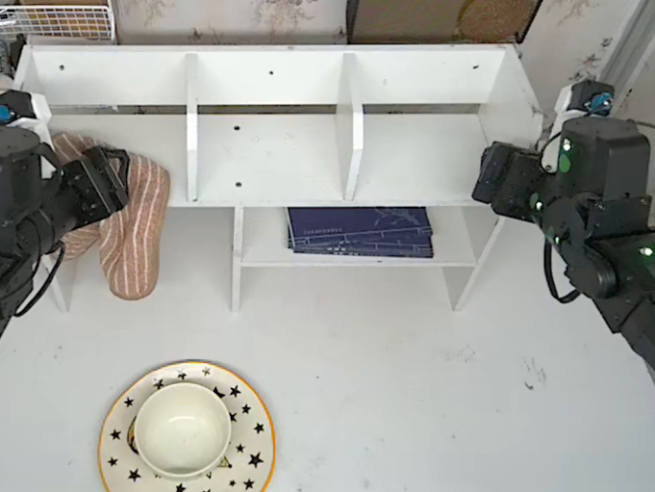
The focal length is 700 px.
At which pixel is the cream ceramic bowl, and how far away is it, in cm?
(182, 428), 87.2 cm
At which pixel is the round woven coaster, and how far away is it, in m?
(500, 13), 0.989 m
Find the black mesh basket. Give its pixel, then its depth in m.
(381, 3), 0.984 m
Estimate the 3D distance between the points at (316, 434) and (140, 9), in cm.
67.6
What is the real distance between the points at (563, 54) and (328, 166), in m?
0.56
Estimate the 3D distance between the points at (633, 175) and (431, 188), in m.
0.29
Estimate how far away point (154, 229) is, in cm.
79.9
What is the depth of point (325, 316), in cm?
101.5
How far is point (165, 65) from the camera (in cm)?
83.4
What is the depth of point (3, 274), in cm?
54.4
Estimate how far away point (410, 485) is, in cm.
86.0
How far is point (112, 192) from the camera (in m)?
0.69
